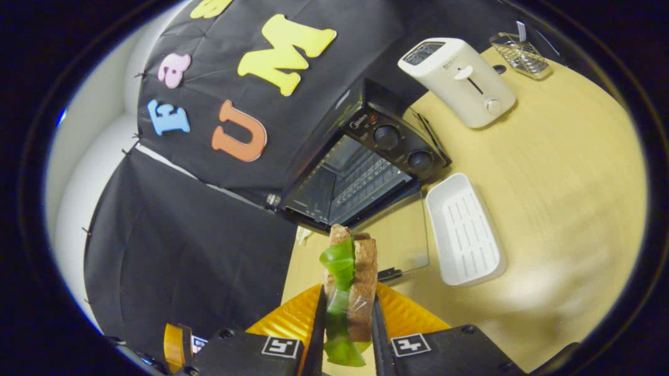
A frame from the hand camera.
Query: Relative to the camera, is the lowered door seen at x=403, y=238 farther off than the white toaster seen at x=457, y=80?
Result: yes
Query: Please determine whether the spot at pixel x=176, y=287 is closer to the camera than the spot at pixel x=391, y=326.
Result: no
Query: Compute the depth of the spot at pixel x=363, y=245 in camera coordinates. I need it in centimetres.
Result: approx. 12.3 cm
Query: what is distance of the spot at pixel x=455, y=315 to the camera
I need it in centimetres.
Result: approx. 16.9 cm
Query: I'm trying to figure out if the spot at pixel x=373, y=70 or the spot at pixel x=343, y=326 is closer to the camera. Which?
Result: the spot at pixel x=343, y=326
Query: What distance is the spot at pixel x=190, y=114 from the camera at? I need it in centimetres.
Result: approx. 77.6 cm
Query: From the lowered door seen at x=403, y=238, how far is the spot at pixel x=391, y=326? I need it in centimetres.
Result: approx. 28.3 cm
